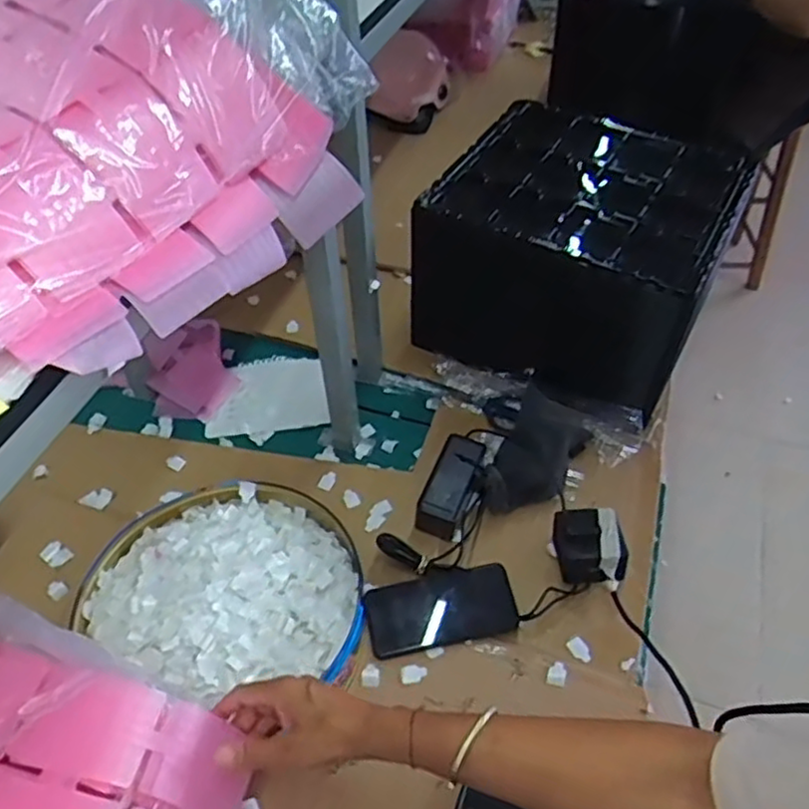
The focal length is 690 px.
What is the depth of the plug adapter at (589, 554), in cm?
82.6
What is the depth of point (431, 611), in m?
0.783
